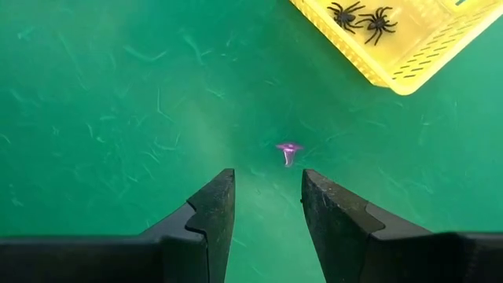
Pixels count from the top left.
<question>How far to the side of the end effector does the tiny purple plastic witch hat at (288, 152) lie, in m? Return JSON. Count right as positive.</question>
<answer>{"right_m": 0.024}</answer>
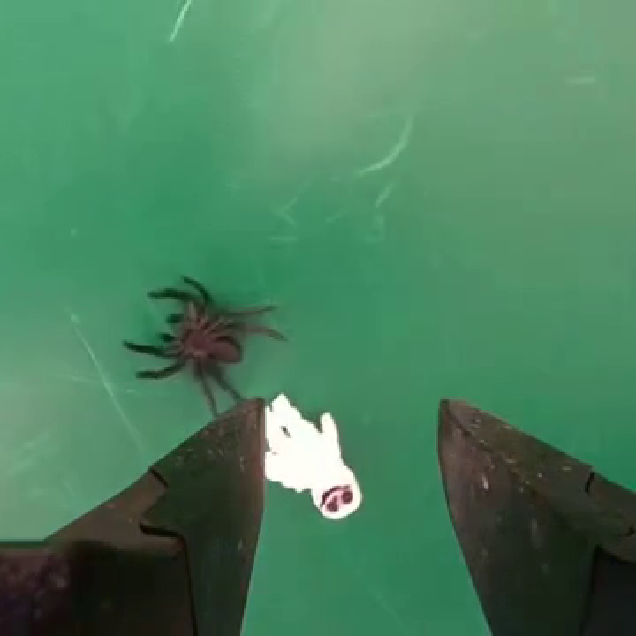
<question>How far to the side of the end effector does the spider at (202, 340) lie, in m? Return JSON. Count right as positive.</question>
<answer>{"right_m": -0.034}</answer>
